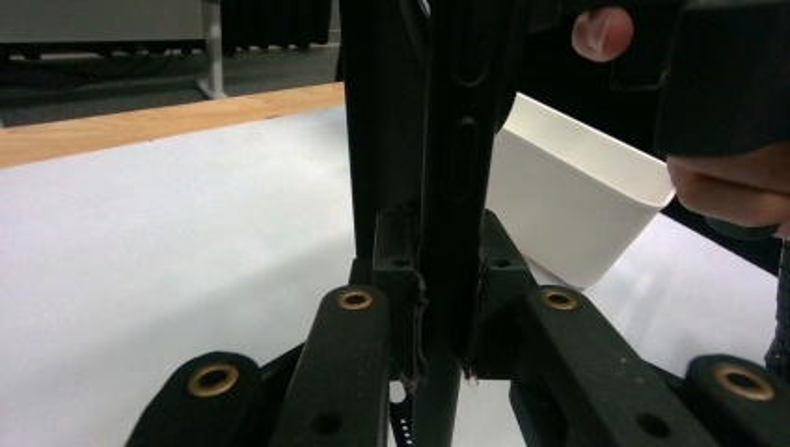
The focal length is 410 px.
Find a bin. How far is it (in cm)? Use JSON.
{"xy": [567, 207], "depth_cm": 30.1}
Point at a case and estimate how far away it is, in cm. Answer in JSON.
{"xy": [448, 140], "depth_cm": 6.6}
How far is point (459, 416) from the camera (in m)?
0.222
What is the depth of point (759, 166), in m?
0.132
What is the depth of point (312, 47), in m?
2.574
